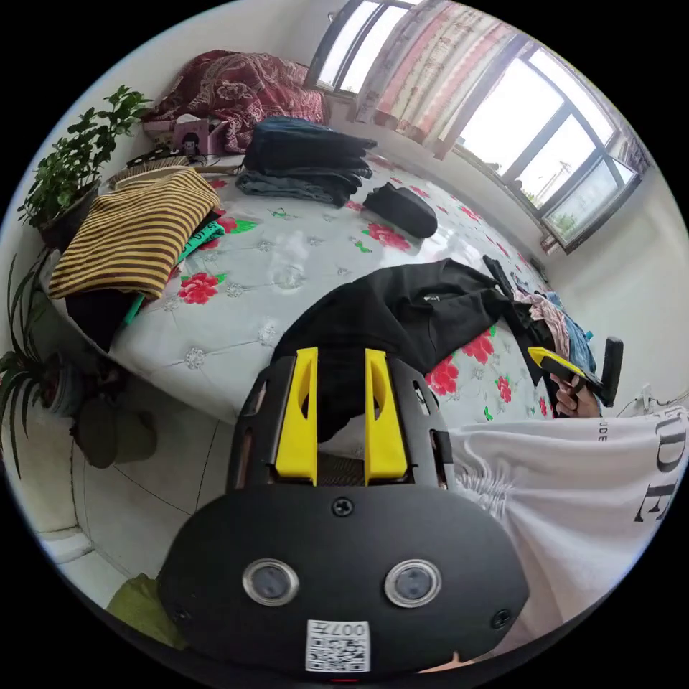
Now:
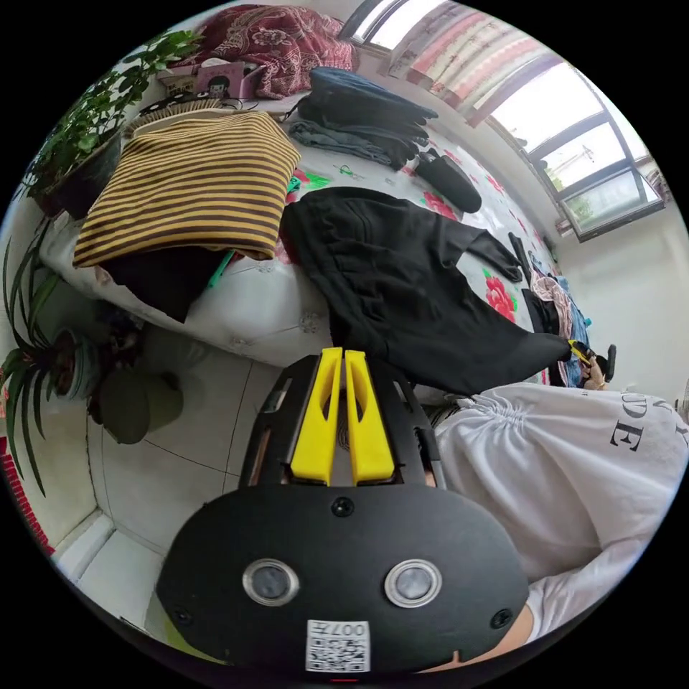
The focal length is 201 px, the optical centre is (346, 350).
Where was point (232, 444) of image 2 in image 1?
[201, 490]
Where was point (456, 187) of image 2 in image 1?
[407, 214]
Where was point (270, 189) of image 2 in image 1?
[164, 238]
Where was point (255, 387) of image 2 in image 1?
[225, 436]
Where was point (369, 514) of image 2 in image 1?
on the gripper
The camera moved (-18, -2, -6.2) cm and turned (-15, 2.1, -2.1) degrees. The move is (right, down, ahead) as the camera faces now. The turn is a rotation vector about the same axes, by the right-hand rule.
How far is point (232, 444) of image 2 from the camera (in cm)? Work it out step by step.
In image 1: (201, 490)
Lens distortion: too large to triangulate
Depth ≈ 88.6 cm
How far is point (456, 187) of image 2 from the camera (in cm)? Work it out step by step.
In image 1: (407, 214)
Lens distortion: too large to triangulate
Depth ≈ 50.6 cm
